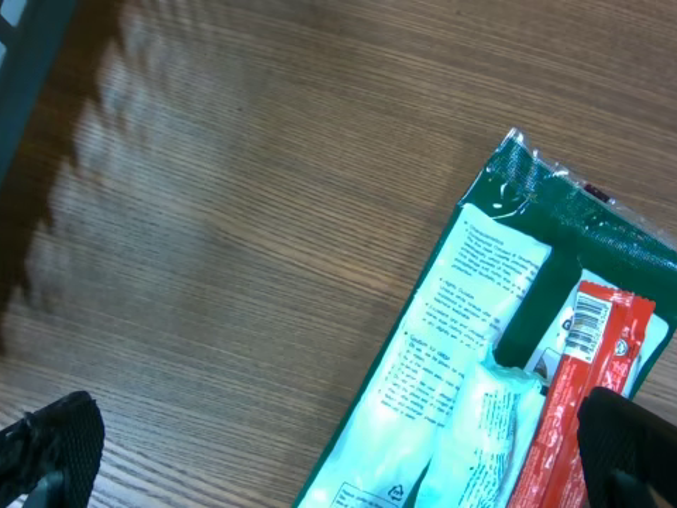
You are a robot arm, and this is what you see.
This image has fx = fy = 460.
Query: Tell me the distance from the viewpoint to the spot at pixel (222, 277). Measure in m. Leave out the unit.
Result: 0.254
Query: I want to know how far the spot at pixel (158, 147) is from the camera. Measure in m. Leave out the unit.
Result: 0.261
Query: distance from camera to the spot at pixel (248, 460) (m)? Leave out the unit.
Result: 0.244
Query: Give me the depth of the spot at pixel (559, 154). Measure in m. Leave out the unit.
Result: 0.266
